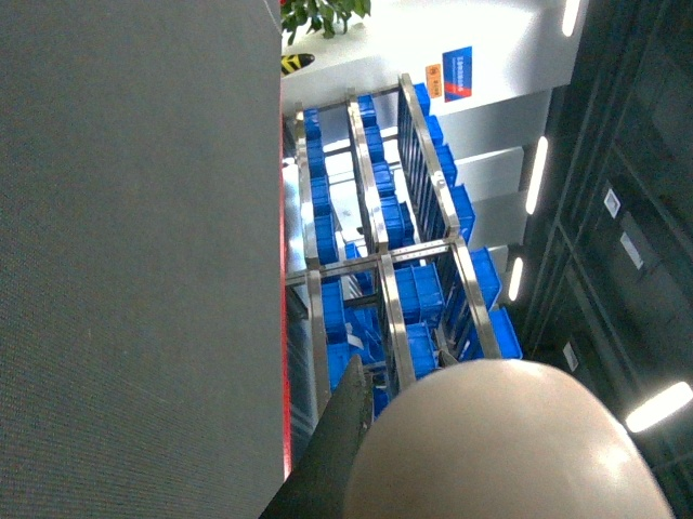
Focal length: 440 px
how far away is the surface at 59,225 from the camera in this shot 273 mm.
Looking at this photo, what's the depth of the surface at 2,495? 208 mm.
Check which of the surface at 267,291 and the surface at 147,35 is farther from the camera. The surface at 267,291.
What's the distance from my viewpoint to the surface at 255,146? 775 mm.
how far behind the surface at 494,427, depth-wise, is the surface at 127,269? 262 mm.
